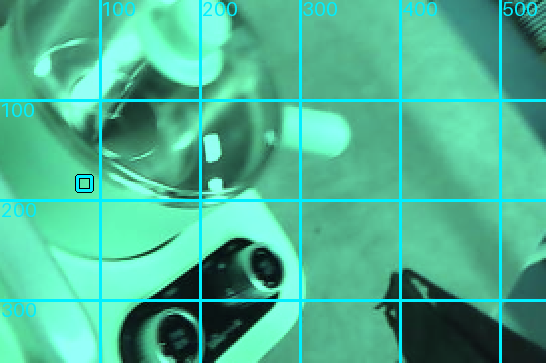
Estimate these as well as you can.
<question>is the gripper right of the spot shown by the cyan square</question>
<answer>Yes</answer>
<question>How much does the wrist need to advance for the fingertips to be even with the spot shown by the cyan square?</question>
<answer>16.2 centimeters</answer>
